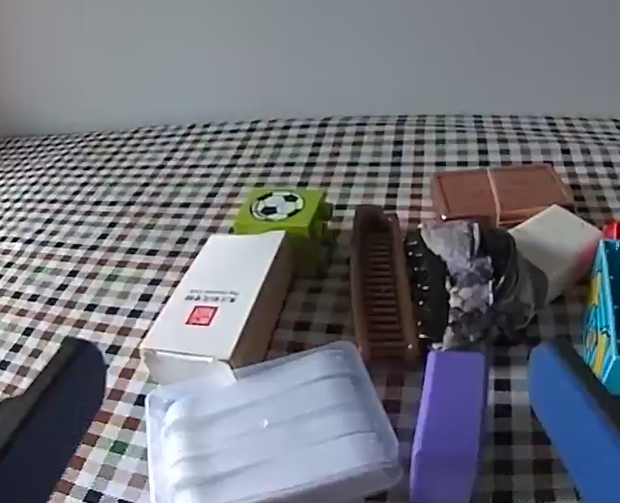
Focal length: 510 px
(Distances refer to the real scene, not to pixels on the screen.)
Work out how far the point at (x=91, y=489) is from the point at (x=308, y=32). No need to be exact.
31 centimetres.
What's the camera depth reading for the point at (x=308, y=32)? No need to be exact.
34 centimetres.
Given 40 centimetres, is the point at (x=532, y=262) nearer the camera than that? Reply YES or NO.
YES.
What's the straight distance from the point at (x=178, y=62) over to the point at (x=230, y=47)? No need to be exact.
5 centimetres.
